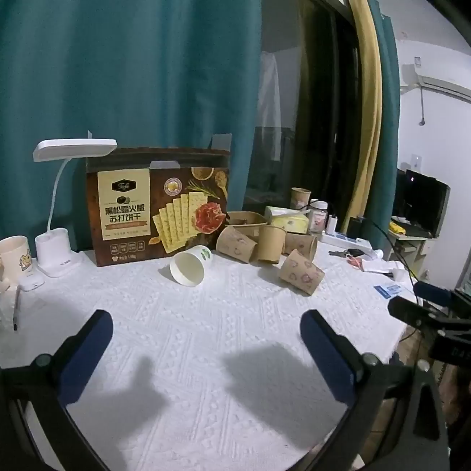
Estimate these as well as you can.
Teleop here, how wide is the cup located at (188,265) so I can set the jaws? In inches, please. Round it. 3 inches
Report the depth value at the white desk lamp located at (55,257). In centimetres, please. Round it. 43 centimetres
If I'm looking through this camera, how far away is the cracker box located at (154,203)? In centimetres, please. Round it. 46 centimetres
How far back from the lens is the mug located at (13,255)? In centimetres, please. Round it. 33 centimetres
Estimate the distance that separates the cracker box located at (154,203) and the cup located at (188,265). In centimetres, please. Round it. 15 centimetres
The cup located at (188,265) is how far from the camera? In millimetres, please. 433 millimetres
